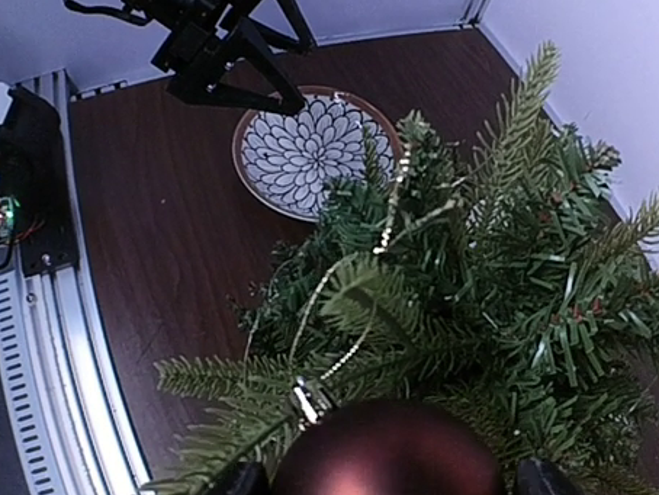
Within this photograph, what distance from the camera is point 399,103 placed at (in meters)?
0.682

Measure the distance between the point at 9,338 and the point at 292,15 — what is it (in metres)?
0.432

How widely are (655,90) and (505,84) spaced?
0.833ft

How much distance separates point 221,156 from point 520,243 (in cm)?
49.3

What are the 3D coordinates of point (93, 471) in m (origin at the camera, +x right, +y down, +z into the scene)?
(-0.233, 0.216, 0.411)

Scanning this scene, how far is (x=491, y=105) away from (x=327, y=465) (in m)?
0.723

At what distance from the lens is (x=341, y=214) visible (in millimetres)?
194

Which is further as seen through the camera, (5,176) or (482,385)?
(5,176)

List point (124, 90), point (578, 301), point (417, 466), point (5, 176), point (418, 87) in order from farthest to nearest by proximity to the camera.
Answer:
point (418, 87), point (124, 90), point (5, 176), point (578, 301), point (417, 466)

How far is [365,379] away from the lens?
15.4 centimetres

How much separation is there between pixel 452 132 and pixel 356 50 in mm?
203

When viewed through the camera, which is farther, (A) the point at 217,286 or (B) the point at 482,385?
(A) the point at 217,286

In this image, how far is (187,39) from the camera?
0.273 metres

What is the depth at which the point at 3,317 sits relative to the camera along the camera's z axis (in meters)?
0.459

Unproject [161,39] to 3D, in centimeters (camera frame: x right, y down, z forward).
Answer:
(-25.3, -30.0, 65.4)

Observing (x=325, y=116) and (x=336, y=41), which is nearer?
(x=325, y=116)

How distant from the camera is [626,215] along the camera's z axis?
671 millimetres

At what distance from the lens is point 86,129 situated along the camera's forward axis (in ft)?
1.928

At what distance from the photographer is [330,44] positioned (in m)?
0.732

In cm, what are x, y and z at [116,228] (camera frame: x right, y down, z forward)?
(-24.5, -2.0, 53.2)

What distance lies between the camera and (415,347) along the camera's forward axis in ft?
0.506

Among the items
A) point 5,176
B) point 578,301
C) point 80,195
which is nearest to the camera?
point 578,301
